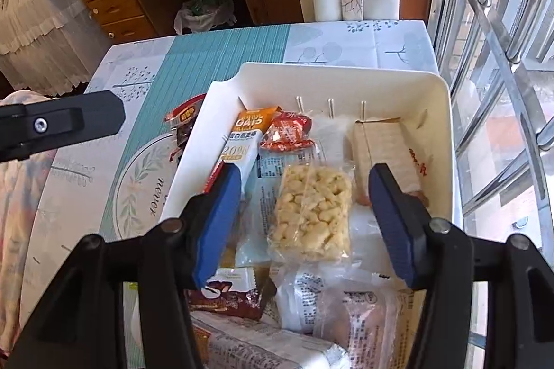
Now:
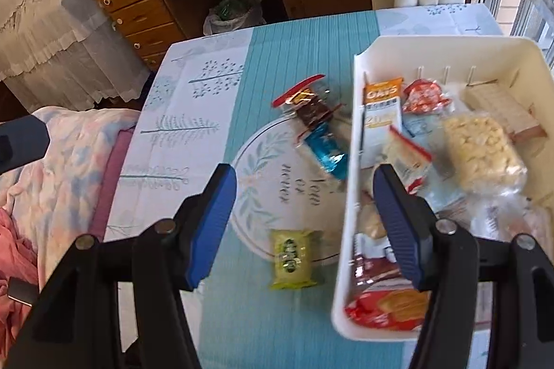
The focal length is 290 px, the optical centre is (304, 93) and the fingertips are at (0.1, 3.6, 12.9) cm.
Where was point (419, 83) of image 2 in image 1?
[281, 118]
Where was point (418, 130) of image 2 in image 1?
[270, 169]
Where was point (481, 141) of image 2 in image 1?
[310, 203]
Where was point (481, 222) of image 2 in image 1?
[292, 293]
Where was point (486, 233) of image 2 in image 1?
[298, 305]
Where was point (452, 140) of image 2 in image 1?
[280, 194]
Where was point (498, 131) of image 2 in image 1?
[342, 194]
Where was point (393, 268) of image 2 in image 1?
[206, 303]
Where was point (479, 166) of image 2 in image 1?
[289, 234]
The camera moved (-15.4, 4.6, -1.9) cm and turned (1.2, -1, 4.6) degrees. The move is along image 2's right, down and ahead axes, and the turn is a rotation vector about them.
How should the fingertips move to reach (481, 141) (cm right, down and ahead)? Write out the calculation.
In image 1: (310, 203)
Lens distortion: too large to triangulate
Depth by eye ≈ 23.6 cm
Right of the camera ≈ 16.9 cm
Down from the camera ≈ 4.5 cm
From the fingertips = (right, down, depth) − fingertips = (16.9, 4.5, 23.6) − (0.1, 3.6, 12.9) = (16.8, 0.9, 10.7) cm
Is that point where the fingertips would close? no
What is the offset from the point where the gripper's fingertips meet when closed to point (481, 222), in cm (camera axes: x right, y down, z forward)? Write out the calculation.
In image 1: (292, 293)
Lens distortion: too large to triangulate
Depth by eye ≈ 20.6 cm
Right of the camera ≈ 15.9 cm
Down from the camera ≈ 11.5 cm
From the fingertips = (right, down, depth) − fingertips = (15.9, 11.5, 20.6) − (0.1, 3.6, 12.9) = (15.8, 7.9, 7.7) cm
Is that point where the fingertips would close? no
